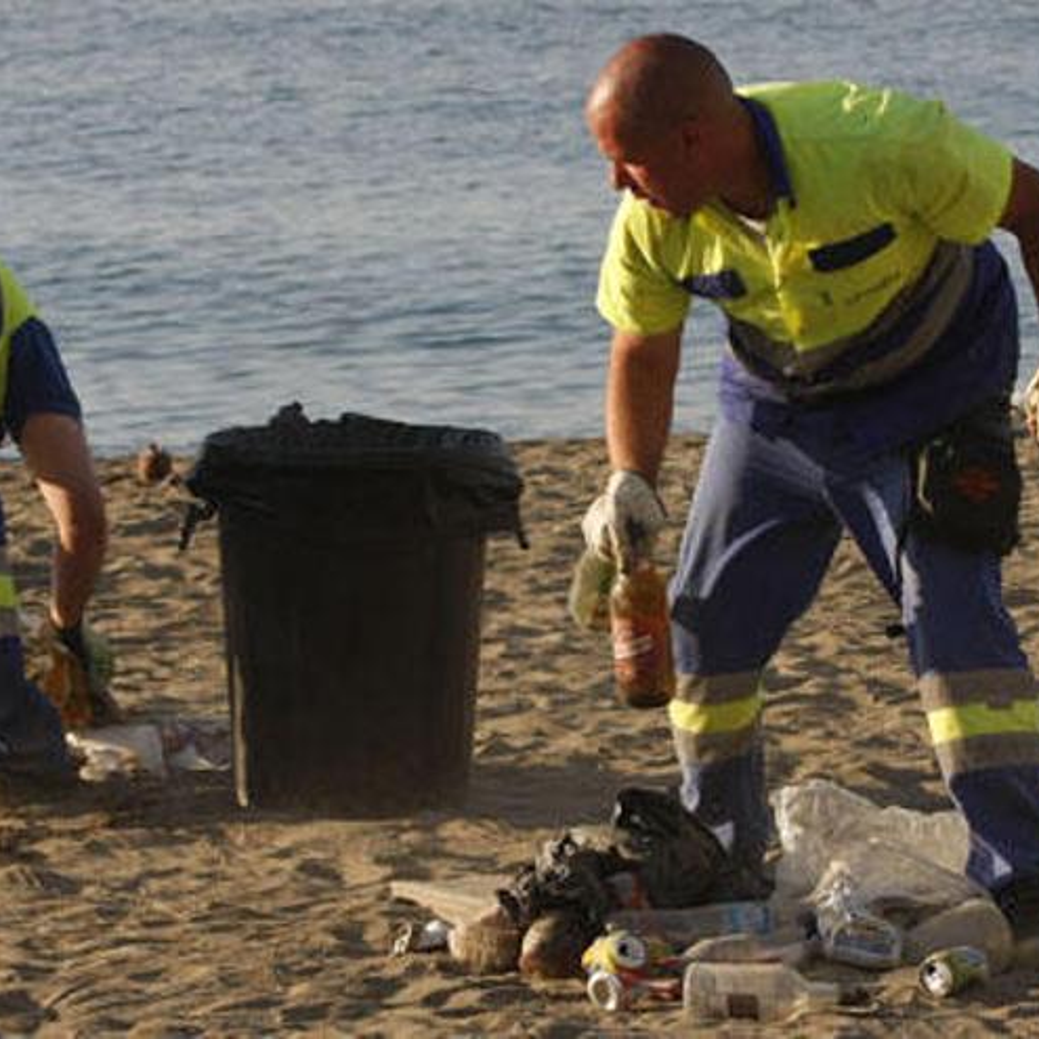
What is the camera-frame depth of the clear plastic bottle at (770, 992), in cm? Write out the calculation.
Opposite edges: (681, 992), (840, 992)
Real size parallel to the image plane ≈ 26.6 cm
Size in pixels = 840 - 681 = 159 px
Focal length ≈ 6930 px
Depth = focal length · real size / size in pixels = 6930 · 26.6 / 159 = 1159.4 cm
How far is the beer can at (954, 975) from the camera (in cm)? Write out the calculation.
Opposite edges: (918, 984), (987, 957)
Real size parallel to the image plane ≈ 12.5 cm
Size in pixels = √((987 - 918)² + (984 - 957)²) = 74 px
Depth = focal length · real size / size in pixels = 6930 · 12.5 / 74 = 1170.6 cm
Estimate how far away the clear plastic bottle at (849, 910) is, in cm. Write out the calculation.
Opposite edges: (824, 871), (900, 964)
Real size parallel to the image plane ≈ 21.1 cm
Size in pixels = √((900 - 824)² + (964 - 871)²) = 120 px
Depth = focal length · real size / size in pixels = 6930 · 21.1 / 120 = 1218.5 cm
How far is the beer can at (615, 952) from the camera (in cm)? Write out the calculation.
Opposite edges: (581, 959), (650, 956)
Real size parallel to the image plane ≈ 11.9 cm
Size in pixels = √((650 - 581)² + (959 - 956)²) = 69 px
Depth = focal length · real size / size in pixels = 6930 · 11.9 / 69 = 1195.2 cm
